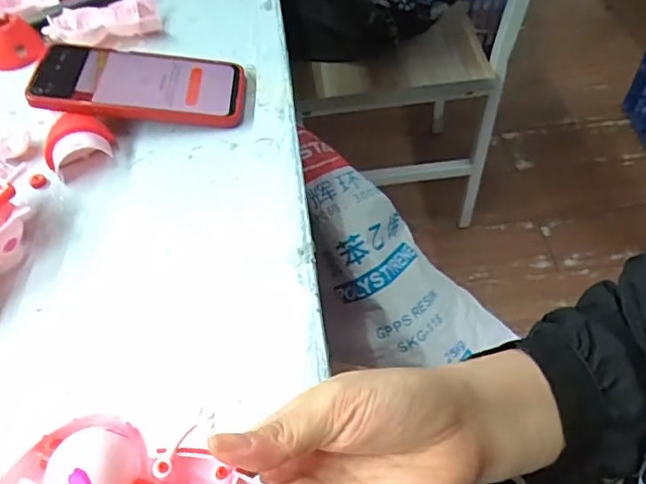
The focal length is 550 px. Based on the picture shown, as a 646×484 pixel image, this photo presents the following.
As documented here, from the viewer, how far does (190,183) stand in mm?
426

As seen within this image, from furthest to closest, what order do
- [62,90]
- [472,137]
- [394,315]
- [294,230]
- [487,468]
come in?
[472,137], [394,315], [62,90], [294,230], [487,468]

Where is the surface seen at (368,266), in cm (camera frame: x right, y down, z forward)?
(6.6, 3.7, 81.4)

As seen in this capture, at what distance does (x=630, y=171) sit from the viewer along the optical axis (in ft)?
4.322

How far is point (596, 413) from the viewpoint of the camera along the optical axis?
0.974 ft

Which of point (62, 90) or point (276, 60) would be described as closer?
point (62, 90)

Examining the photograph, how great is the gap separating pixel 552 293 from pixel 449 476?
1031mm

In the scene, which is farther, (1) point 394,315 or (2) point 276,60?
(1) point 394,315

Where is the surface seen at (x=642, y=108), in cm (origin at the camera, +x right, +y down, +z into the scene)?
(77.1, -32.3, 134.6)

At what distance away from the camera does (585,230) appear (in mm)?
1249

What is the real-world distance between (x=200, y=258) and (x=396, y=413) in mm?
214

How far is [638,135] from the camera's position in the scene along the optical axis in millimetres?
1381

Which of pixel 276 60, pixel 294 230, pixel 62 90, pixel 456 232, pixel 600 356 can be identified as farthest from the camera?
pixel 456 232

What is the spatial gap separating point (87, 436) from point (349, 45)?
34.72 inches

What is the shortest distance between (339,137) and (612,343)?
1.166 m

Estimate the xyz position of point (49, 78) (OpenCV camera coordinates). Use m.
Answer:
(-0.218, -0.130, 0.443)

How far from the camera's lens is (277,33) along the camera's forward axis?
513 millimetres

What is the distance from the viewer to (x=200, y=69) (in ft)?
1.563

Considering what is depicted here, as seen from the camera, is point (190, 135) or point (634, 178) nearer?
point (190, 135)

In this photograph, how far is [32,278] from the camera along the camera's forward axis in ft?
1.225

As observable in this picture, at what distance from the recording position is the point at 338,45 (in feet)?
3.246

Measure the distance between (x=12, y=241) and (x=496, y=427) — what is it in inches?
12.53

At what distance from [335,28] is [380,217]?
1.117ft
